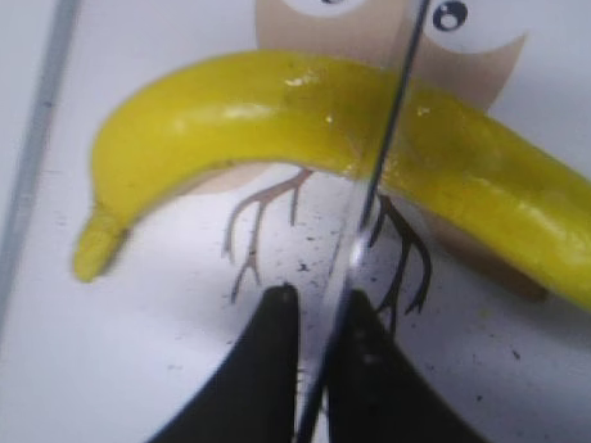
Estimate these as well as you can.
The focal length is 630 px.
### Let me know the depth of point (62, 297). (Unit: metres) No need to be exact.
approximately 0.21 metres

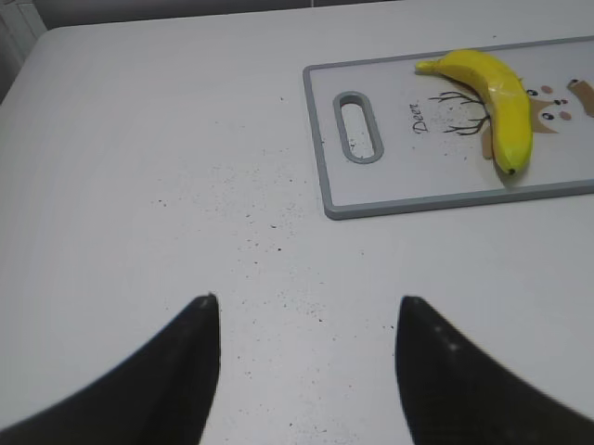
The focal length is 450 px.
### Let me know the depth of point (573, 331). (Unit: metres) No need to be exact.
approximately 0.34 metres

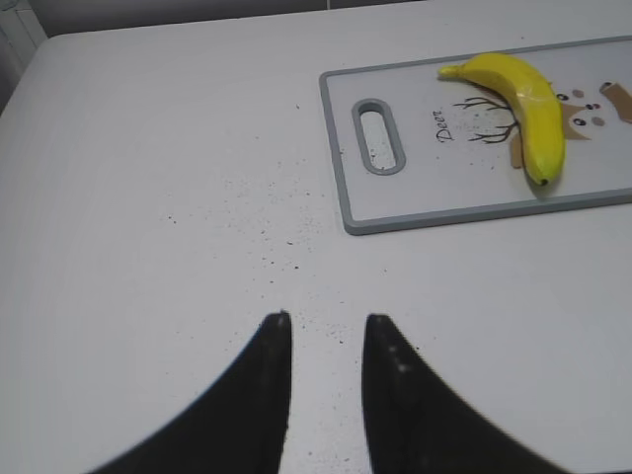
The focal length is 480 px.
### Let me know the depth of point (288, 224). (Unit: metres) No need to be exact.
approximately 0.42 metres

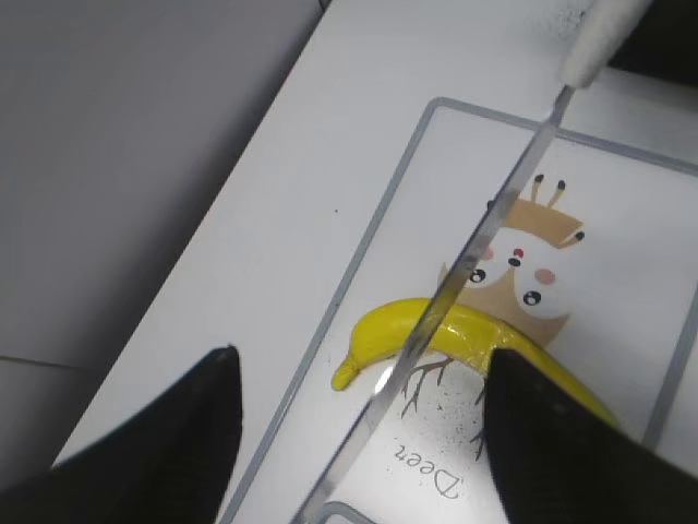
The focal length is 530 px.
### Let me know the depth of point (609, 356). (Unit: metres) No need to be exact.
approximately 0.34 metres

